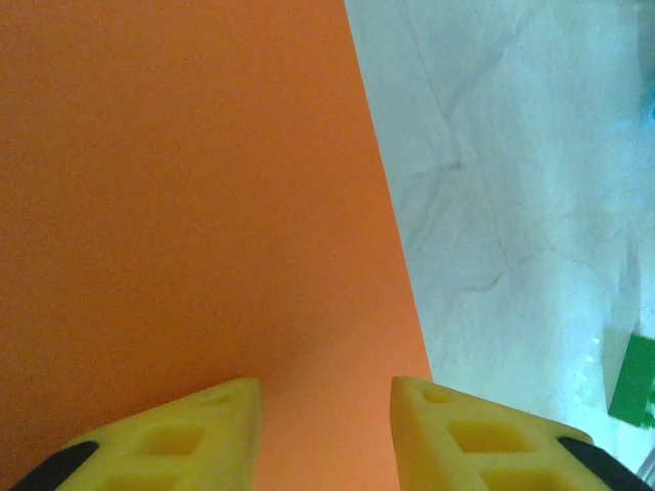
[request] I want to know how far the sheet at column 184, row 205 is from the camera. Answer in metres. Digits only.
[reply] 0.078
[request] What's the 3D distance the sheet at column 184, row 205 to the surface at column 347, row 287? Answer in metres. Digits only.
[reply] 0.049
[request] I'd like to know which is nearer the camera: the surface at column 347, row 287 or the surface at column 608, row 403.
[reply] surface at column 347, row 287
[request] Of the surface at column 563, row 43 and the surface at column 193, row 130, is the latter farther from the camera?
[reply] No
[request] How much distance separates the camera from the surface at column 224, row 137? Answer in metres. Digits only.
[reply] 0.082
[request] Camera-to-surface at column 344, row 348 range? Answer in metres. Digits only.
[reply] 0.111
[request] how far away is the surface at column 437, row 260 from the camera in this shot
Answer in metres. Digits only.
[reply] 0.133
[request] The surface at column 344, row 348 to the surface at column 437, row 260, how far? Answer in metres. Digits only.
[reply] 0.045
